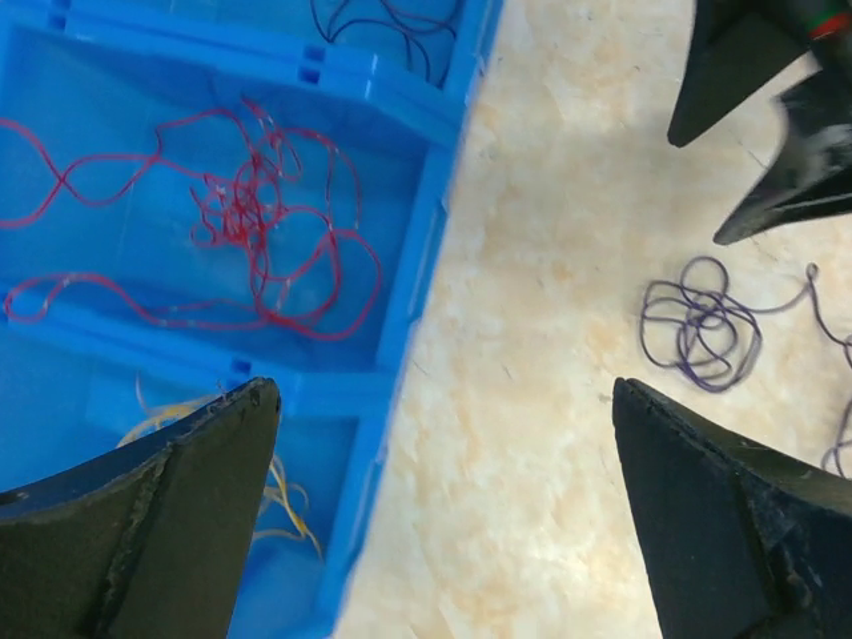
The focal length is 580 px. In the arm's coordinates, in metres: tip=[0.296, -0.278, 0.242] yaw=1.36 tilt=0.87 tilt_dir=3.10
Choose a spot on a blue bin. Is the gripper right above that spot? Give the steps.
Blue bin: pixel (32, 406)
Where the gripper would land: (512, 343)
Gap right in the picture ≈ -0.293 m
Gap up in the picture ≈ -0.040 m
Picture right, in the arm's axes = (cos(yaw), sin(yaw)) = (cos(1.36), sin(1.36)) = (0.209, 0.978)
Picture up, in the arm's axes = (-sin(yaw), cos(yaw)) = (-0.978, 0.209)
Move = gap right * picture right + gap up * picture up = -0.293 * (0.209, 0.978) + (-0.040) * (-0.978, 0.209) = (-0.022, -0.295) m
Target = tip + move = (0.296, -0.278) + (-0.022, -0.295) = (0.274, -0.573) m
Length of the move = sqrt((-0.022)^2 + (-0.295)^2) = 0.296 m
Lined up (within 0.02 m)? 0.296 >= 0.02, so no
